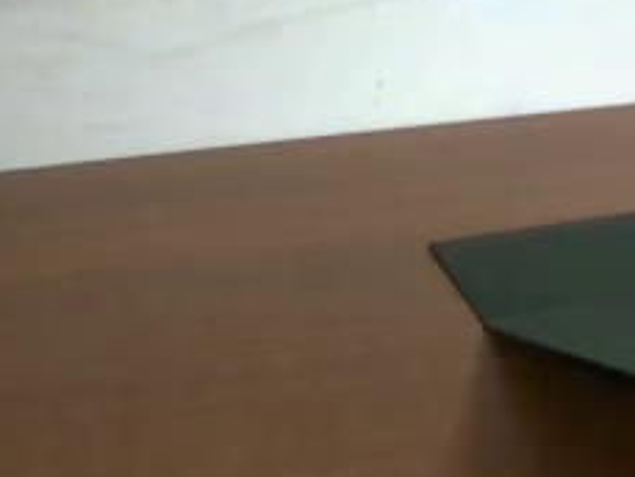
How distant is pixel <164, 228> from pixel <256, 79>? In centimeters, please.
14.8 cm.
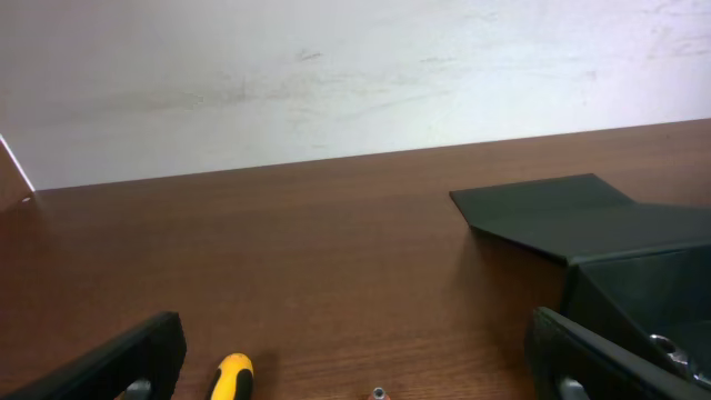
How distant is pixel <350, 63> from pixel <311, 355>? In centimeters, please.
43.7 cm.
